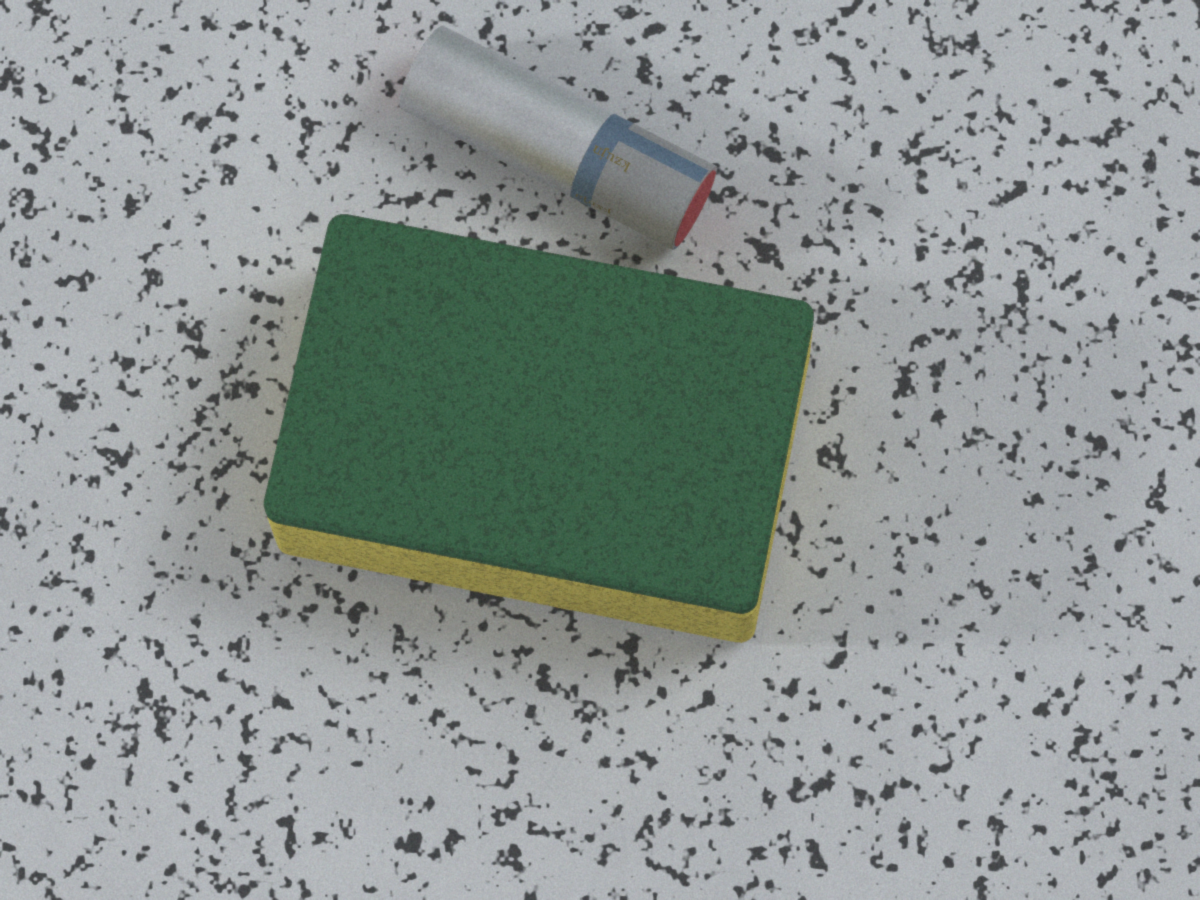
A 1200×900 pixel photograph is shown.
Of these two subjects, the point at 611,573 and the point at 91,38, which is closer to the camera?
the point at 611,573

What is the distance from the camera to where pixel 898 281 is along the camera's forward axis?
958 millimetres

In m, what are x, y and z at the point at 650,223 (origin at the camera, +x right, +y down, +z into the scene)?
(0.011, -0.050, 0.946)

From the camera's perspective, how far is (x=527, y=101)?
948 mm

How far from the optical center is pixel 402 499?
0.910 meters

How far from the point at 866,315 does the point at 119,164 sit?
172 mm

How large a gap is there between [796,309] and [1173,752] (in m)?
0.126

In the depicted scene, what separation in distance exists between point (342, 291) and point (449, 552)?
0.205ft

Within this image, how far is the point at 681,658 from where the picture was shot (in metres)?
0.935

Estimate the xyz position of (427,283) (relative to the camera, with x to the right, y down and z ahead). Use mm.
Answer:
(-37, -36, 923)

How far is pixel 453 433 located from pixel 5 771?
12.3cm

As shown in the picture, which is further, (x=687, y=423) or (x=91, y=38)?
(x=91, y=38)

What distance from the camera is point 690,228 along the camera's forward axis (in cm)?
95.9

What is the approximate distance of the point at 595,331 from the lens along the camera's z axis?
0.920 meters

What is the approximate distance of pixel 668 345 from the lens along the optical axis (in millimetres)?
918

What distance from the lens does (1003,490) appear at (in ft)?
3.098
